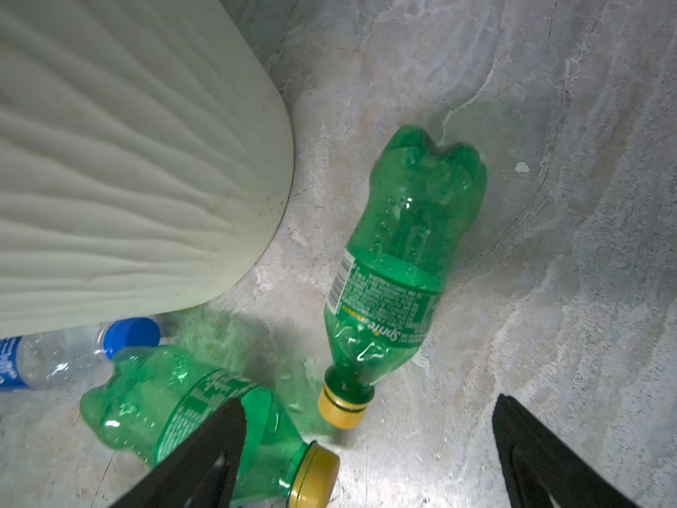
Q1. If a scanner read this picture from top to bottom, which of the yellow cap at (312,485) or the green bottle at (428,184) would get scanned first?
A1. The green bottle

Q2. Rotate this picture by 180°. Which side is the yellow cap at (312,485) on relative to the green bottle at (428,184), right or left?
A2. Right

